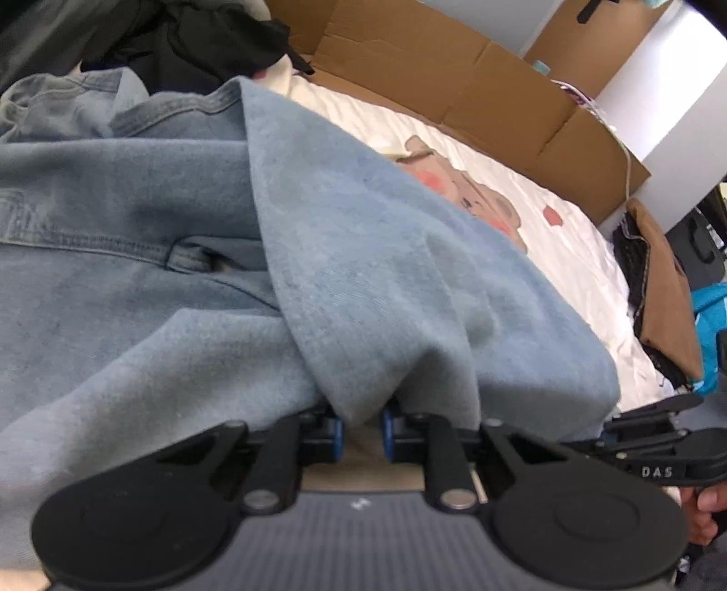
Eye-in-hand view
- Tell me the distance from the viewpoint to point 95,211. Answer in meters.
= 0.144
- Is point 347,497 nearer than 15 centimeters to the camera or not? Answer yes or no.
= yes
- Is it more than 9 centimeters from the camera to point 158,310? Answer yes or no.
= yes
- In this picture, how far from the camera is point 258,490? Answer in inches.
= 2.4
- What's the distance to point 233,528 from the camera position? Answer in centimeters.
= 5.0
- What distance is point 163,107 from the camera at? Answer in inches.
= 5.7
